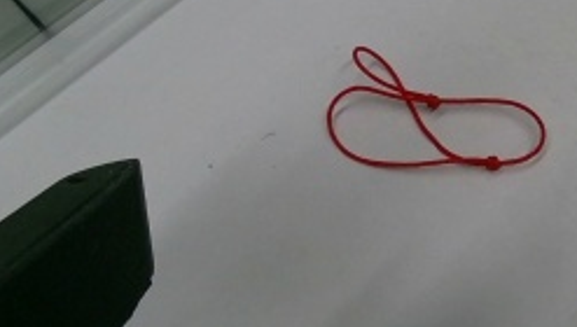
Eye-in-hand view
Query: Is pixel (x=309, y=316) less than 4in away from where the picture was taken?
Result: No
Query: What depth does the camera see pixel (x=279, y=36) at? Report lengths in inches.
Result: 7.4
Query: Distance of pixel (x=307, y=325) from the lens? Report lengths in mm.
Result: 144
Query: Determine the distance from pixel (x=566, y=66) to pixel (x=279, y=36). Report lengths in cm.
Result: 10.2
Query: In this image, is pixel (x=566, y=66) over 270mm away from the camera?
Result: No
